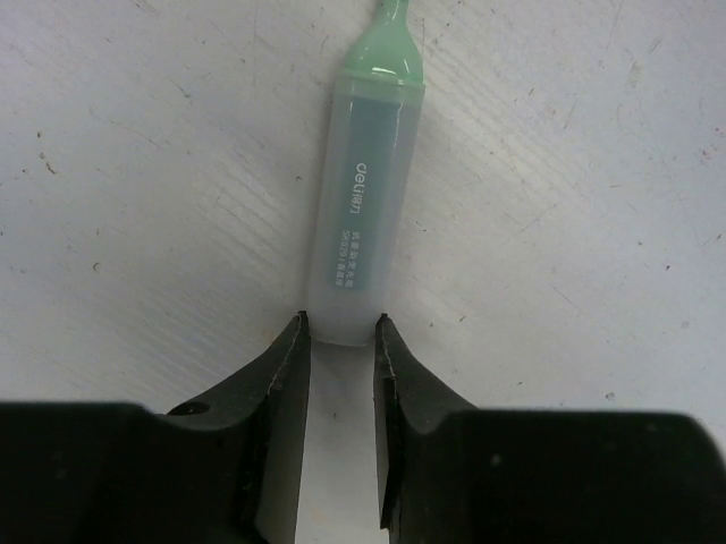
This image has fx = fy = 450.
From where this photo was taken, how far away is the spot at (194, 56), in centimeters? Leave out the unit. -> 12.0
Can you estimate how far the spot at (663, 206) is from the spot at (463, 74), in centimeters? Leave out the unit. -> 7.6
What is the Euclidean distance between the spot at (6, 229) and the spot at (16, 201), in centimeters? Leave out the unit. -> 1.0
